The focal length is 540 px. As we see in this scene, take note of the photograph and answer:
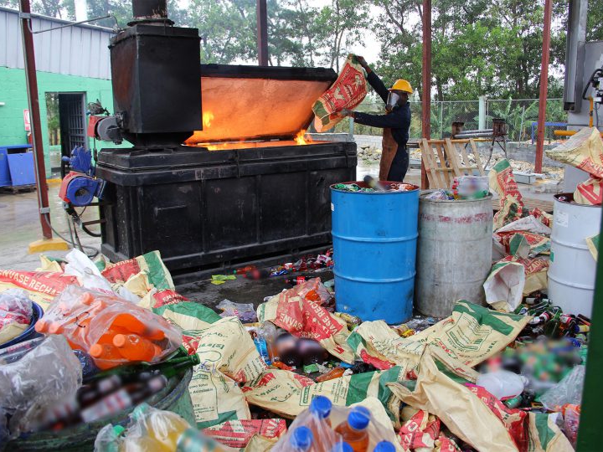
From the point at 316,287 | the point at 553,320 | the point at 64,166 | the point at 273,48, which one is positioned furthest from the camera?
the point at 273,48

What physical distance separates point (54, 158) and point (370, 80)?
13618mm

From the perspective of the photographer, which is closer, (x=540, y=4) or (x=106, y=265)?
(x=106, y=265)

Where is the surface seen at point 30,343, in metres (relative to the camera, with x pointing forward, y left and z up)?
(1.95, 0.97, -0.42)

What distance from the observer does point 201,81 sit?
5844mm

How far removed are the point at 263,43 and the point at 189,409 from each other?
7.45m

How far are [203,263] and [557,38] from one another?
22.3 m

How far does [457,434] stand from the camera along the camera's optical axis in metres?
2.64

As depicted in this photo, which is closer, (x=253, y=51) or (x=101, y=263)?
(x=101, y=263)

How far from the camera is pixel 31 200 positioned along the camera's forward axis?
1205 centimetres

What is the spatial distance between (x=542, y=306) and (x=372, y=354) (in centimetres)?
169

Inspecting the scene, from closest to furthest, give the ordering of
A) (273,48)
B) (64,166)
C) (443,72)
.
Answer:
(64,166) < (443,72) < (273,48)

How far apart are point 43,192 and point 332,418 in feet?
22.3

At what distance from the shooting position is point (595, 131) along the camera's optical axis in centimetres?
429

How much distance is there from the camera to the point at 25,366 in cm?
173

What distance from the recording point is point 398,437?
106 inches

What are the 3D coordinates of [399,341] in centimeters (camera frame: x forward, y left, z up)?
(375, -67, -80)

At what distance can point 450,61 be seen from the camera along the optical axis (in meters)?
22.1

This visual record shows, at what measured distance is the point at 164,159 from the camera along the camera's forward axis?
5409 millimetres

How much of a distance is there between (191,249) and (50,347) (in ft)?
13.0

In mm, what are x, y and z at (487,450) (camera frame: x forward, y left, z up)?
(2511, -862, -1040)

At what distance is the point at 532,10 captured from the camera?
75.4 feet

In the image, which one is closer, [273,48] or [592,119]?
[592,119]
